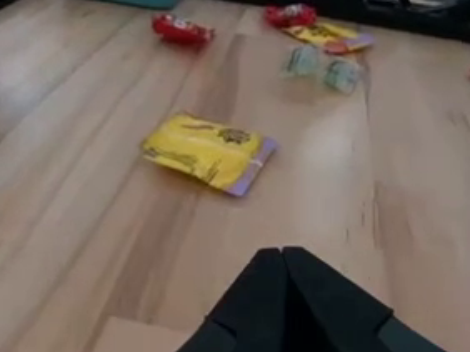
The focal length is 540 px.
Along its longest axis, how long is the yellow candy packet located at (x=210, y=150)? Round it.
Somewhere around 0.08m.

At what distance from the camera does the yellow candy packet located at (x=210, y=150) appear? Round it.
It's about 0.36m away.

